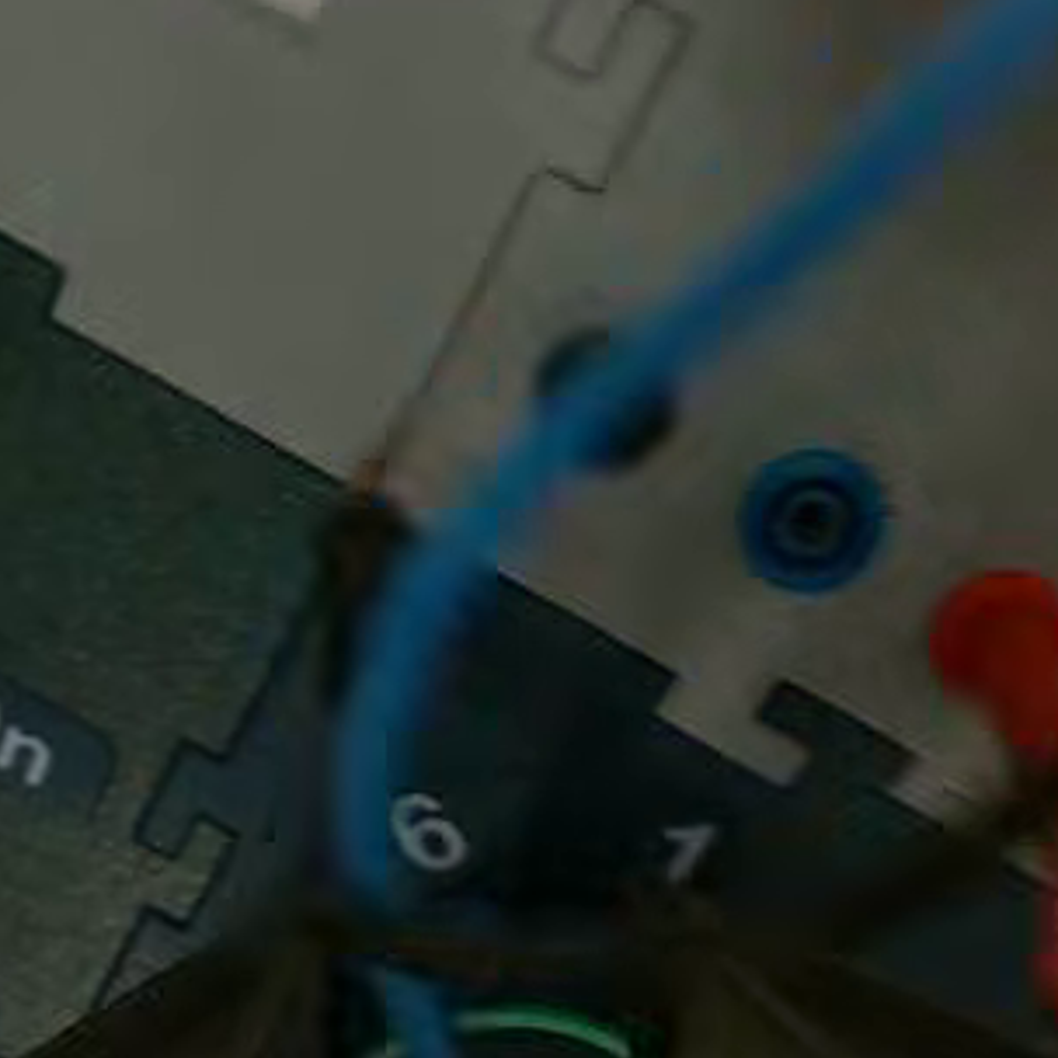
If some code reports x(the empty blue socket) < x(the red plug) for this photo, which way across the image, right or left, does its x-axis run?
right

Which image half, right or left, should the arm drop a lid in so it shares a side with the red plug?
right

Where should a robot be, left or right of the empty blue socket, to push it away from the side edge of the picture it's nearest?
right

